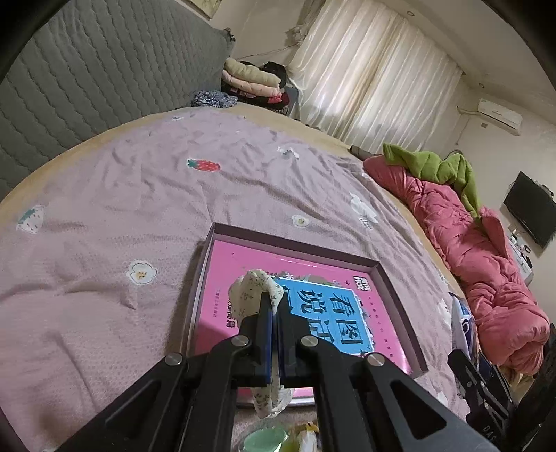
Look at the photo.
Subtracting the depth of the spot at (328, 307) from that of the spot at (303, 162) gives 37.8 centimetres.
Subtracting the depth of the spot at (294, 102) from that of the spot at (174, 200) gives -179.9 centimetres.
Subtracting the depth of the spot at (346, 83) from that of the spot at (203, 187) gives -159.8 centimetres.
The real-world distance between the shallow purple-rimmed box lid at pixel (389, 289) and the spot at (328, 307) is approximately 12.9 centimetres.
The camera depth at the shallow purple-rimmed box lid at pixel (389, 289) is 32.3 centimetres.
